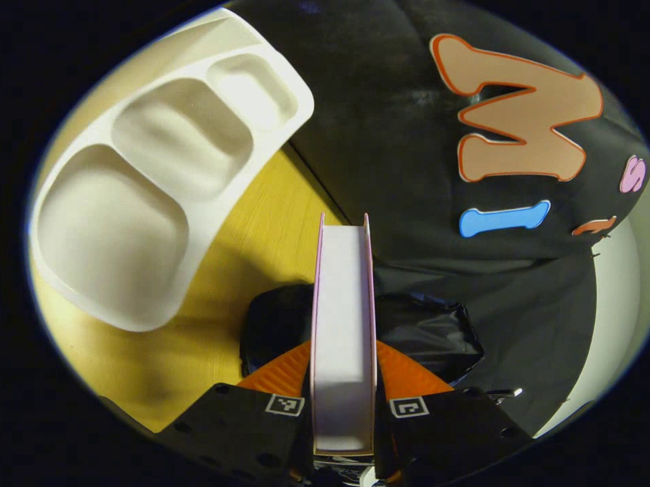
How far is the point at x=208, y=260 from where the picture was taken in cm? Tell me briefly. Maybe 26.4 centimeters.
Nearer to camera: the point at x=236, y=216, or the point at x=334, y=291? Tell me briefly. The point at x=334, y=291 is in front.
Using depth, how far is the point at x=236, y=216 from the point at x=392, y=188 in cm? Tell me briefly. Just about 31.2 centimeters.
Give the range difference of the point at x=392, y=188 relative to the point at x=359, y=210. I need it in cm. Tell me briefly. Just about -8.1 centimeters.
